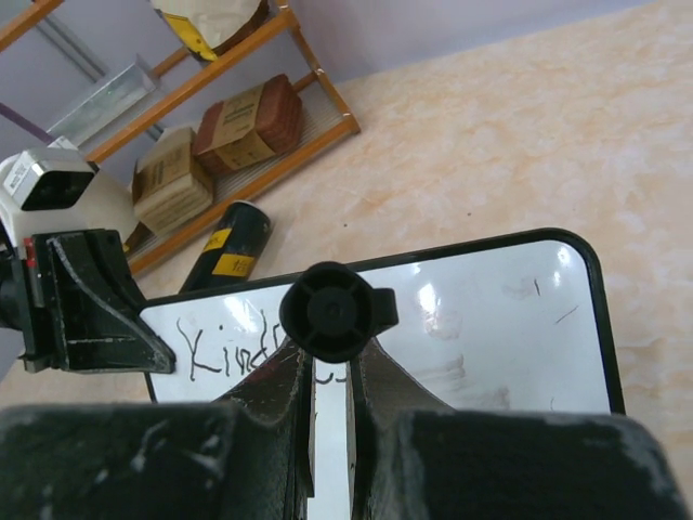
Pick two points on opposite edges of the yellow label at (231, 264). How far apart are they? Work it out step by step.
Real span ~ 4.1 cm
Edges: (216, 263), (251, 267)
Span in pixels = sqrt((251 - 216)**2 + (267 - 263)**2) = 35 px
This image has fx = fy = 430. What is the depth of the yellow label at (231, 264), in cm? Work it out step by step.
Distance from the camera = focal length * real span / span in pixels = 430 * 4.1 / 35 = 50.4 cm
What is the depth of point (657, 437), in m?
0.256
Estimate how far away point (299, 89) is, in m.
0.669
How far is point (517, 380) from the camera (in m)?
0.209
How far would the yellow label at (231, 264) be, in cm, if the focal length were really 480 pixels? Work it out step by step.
Distance from the camera = focal length * real span / span in pixels = 480 * 4.1 / 35 = 56.2 cm
